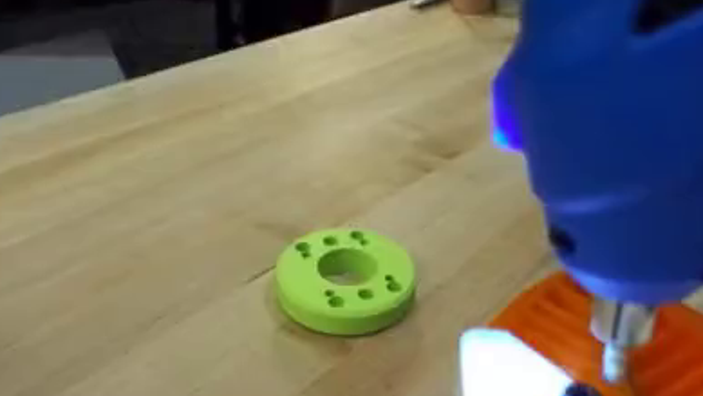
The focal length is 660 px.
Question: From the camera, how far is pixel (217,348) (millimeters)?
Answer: Approx. 374 millimeters.

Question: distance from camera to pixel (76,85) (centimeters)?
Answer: Approx. 127.5 centimeters.

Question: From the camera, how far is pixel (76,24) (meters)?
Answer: Approx. 1.589 meters.

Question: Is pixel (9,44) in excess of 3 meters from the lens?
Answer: No.

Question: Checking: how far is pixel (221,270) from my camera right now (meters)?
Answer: Approx. 0.428 meters.

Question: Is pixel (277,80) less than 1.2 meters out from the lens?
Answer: Yes.

